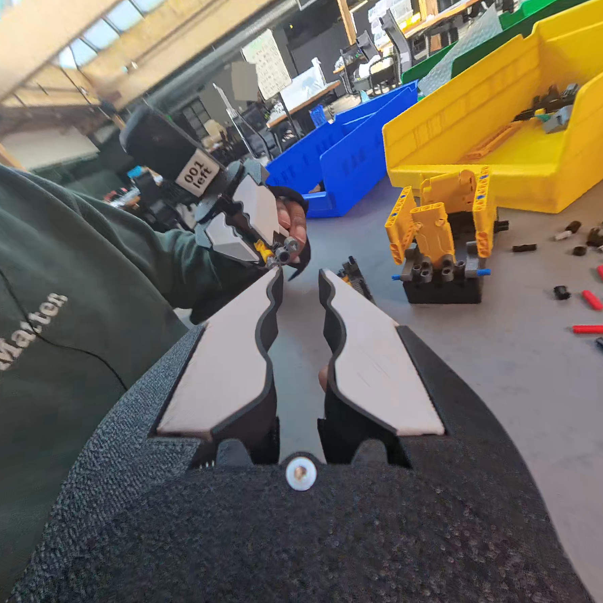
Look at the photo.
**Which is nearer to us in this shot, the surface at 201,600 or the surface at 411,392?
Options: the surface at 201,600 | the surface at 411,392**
the surface at 201,600

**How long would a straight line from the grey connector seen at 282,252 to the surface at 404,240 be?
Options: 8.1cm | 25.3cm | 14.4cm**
14.4cm

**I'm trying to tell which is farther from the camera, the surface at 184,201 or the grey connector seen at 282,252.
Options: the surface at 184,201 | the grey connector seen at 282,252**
the surface at 184,201

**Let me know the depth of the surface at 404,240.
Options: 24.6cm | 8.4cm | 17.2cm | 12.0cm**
24.6cm

